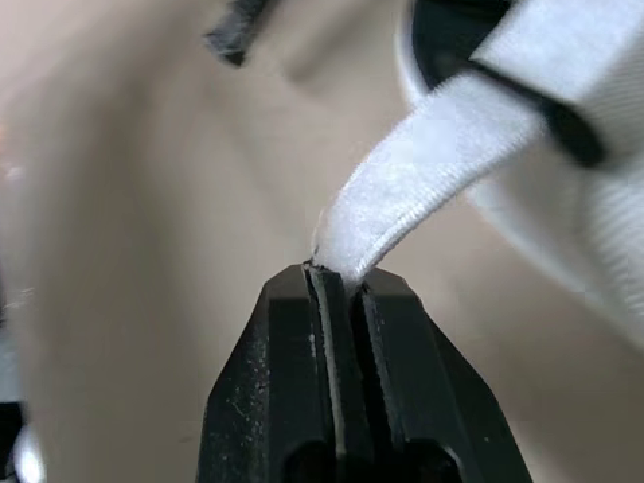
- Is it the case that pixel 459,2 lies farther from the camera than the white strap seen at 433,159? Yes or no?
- yes
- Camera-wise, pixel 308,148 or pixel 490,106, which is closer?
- pixel 490,106
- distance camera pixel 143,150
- 0.191 meters
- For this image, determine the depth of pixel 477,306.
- 0.120 meters
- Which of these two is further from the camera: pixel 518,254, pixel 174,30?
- pixel 174,30
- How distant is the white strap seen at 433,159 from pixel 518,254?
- 0.053 meters
